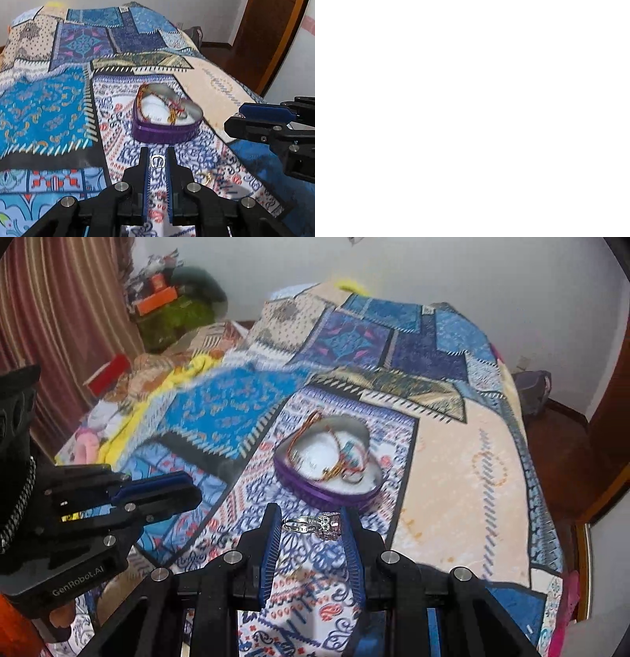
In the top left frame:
Find the true width of the purple heart-shaped tin seen at (163, 134). Report lengths in centimeters.
=> 9.7 cm
Compute the depth of the purple heart-shaped tin seen at (163, 134) in camera coordinates. Report lengths in centimeters.
=> 21.3 cm
distance camera the wooden door seen at (273, 9)
Report lengths in centimeters.
=> 135.7 cm
